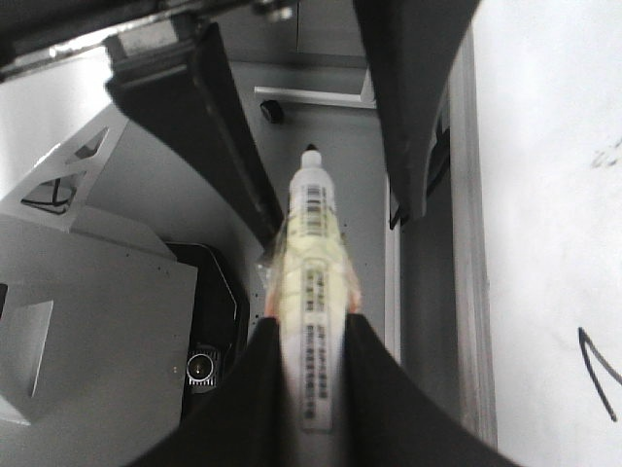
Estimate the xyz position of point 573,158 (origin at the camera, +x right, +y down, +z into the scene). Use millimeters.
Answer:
(139, -35, 258)

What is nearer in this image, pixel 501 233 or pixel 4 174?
pixel 501 233

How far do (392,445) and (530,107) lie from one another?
0.273 meters

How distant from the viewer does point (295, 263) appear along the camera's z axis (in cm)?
11.6

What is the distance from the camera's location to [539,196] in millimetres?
270

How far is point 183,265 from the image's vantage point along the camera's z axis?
863 millimetres

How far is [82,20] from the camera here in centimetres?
11.1

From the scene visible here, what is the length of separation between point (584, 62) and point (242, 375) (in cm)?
26.8

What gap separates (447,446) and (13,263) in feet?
1.855

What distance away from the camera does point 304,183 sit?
141 mm

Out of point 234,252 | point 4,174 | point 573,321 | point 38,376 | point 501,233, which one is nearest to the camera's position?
point 573,321

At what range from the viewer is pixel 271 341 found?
9.9 centimetres

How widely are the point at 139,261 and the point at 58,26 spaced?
0.666 meters

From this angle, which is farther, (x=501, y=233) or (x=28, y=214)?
(x=28, y=214)

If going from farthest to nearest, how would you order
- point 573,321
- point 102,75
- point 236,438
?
point 102,75 → point 573,321 → point 236,438

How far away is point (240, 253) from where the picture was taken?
1153 mm

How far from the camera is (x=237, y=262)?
1.145m

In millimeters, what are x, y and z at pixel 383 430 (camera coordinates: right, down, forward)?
(10, 30, 70)

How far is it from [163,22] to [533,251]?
22.9 cm

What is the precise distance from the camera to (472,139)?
32.1 cm

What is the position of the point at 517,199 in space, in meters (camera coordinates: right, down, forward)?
(0.119, -0.014, 0.281)

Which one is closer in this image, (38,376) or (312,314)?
(312,314)

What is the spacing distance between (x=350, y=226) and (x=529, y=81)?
873mm
